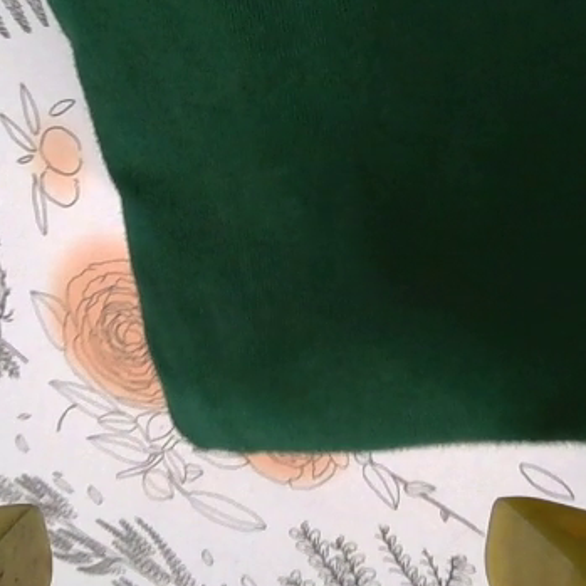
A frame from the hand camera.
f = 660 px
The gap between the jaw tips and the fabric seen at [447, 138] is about 64 mm.
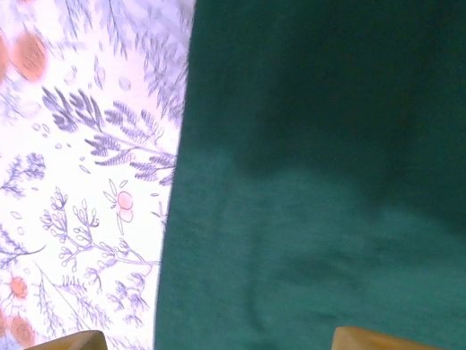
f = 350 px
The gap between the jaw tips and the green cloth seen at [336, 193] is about 79 mm.
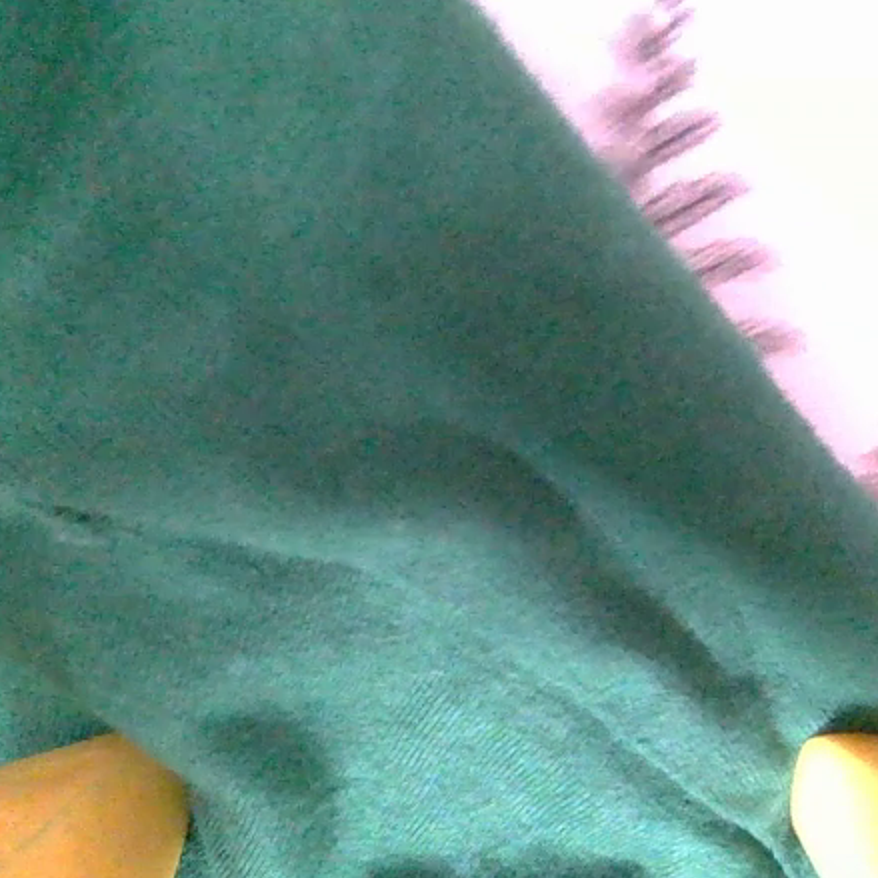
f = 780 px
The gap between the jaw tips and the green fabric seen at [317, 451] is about 47 mm.
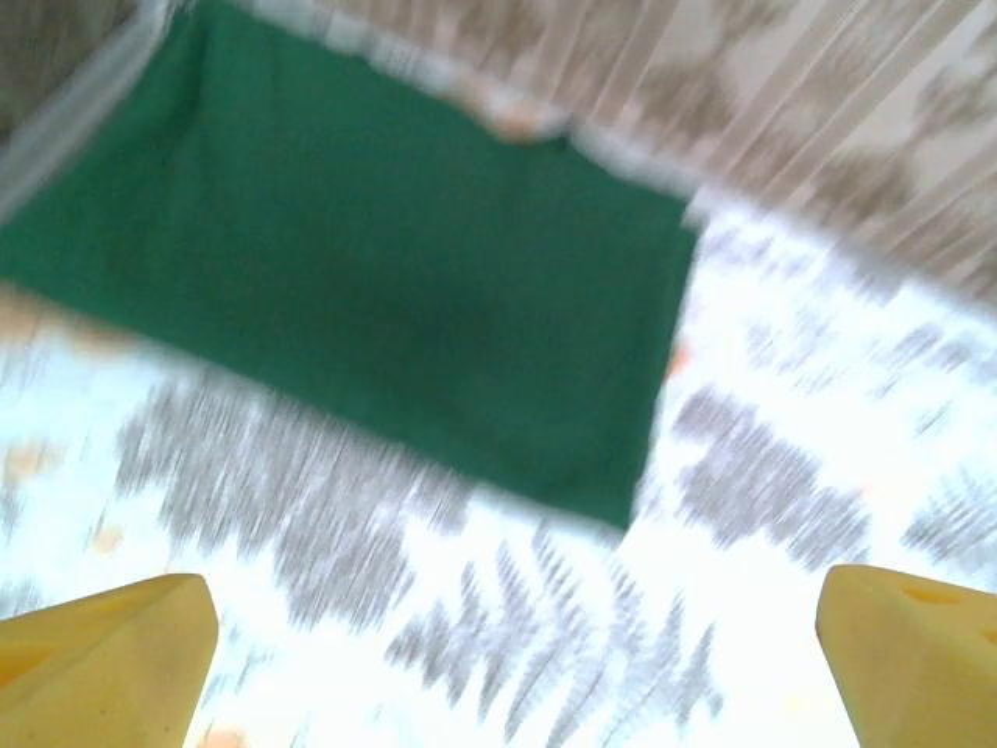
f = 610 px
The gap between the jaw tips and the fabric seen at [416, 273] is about 233 mm.
